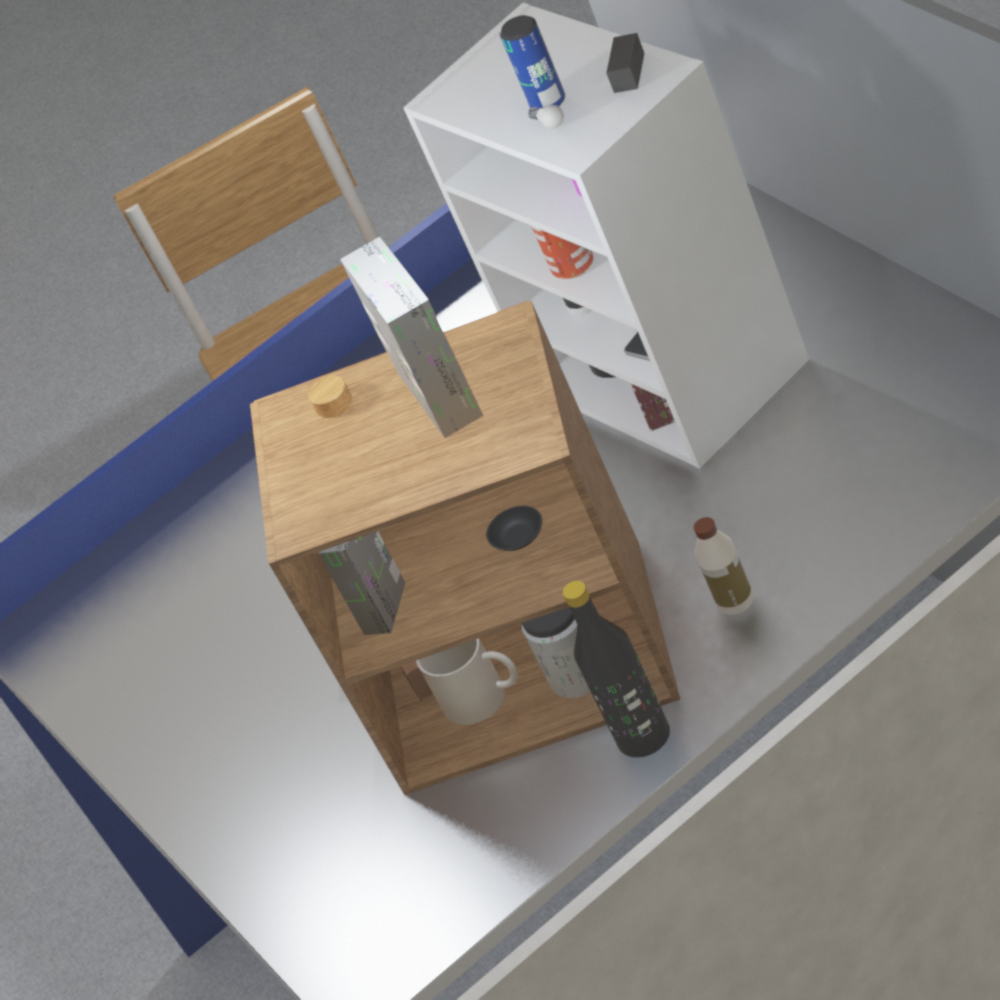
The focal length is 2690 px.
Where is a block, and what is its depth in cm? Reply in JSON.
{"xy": [625, 63], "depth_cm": 365.0}
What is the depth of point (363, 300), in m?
3.44
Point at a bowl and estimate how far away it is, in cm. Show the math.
Pixel: (514, 528)
Opposite edges: (487, 528), (540, 528)
Apparent span = 540 - 487 = 53 px
Physical span ~ 7.2 cm
Distance = focal length * physical span / apparent span = 2690 * 7.2 / 53 = 365.4 cm
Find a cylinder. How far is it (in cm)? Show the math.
Pixel: (330, 396)
Opposite edges: (313, 405), (347, 387)
Apparent span = sqrt((347 - 313)**2 + (405 - 387)**2) = 38 px
Physical span ~ 5.0 cm
Distance = focal length * physical span / apparent span = 2690 * 5.0 / 38 = 353.9 cm
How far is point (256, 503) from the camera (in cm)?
423.4
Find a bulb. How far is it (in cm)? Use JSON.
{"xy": [547, 115], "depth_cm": 364.4}
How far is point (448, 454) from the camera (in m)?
3.41
